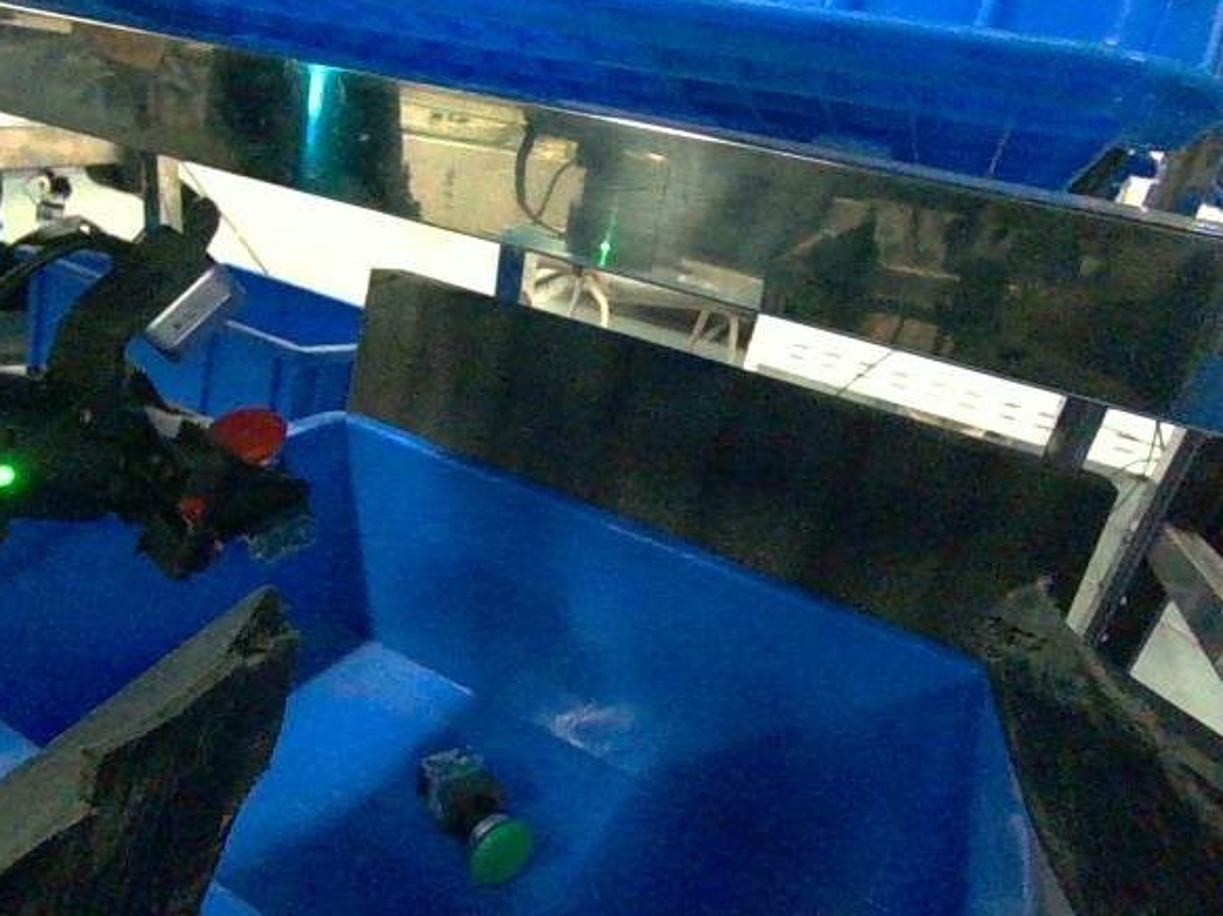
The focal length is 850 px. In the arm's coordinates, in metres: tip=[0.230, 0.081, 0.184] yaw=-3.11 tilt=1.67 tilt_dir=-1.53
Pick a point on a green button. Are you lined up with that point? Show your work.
Green button: pixel (501, 851)
Where the gripper would land if it went straight down: below the picture
Error right in the picture ≈ -0.005 m
Error up in the picture ≈ 0.230 m
Picture right, in the arm's axes = (cos(yaw), sin(yaw)) = (cos(-3.11), sin(-3.11)) = (-1.000, -0.032)
Picture up, in the arm's axes = (-sin(yaw), cos(yaw)) = (0.032, -1.000)
Move = error right × picture right + error up × picture up = -0.005 × (-1.000, -0.032) + 0.230 × (0.032, -1.000) = (0.012, -0.230) m
Target = tip + move = (0.230, 0.081) + (0.012, -0.230) = (0.242, -0.149) m
Length of the move = √(0.012² + (-0.230)²) = 0.230 m
Lined up (within 0.02 m)? 0.230 ≥ 0.02, so no
